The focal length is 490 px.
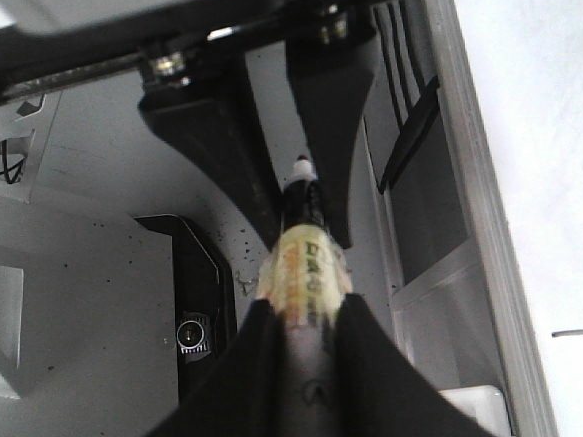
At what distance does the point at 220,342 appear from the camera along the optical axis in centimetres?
94.6

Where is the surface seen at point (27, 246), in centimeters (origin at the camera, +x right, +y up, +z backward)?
(-29.0, -3.0, -55.3)

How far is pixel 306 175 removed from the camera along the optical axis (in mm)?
170

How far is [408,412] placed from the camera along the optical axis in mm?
69

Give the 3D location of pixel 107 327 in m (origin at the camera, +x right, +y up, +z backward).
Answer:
(-0.244, -0.145, -0.668)

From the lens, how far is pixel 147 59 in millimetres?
117

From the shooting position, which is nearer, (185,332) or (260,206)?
(260,206)

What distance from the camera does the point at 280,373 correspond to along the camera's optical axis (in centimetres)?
10.0

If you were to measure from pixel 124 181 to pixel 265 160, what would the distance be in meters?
1.093

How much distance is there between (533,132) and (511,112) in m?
0.018

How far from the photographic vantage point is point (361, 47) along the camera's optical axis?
11.0 cm

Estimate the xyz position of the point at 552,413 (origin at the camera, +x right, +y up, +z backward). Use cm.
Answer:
(12.6, -9.4, -23.7)

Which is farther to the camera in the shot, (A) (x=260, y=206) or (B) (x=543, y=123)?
(B) (x=543, y=123)

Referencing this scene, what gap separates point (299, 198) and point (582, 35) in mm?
192

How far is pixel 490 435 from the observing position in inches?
2.46

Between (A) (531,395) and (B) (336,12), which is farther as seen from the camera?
(A) (531,395)

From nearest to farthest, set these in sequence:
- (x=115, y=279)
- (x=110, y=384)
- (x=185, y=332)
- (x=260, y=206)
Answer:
(x=260, y=206)
(x=110, y=384)
(x=115, y=279)
(x=185, y=332)

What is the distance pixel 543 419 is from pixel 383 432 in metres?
0.218

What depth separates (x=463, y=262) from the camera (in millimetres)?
403

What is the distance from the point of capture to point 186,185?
116.8cm

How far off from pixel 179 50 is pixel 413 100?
0.400 m

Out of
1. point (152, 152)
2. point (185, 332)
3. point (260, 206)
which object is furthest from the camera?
point (152, 152)

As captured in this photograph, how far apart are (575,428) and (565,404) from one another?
0.011m
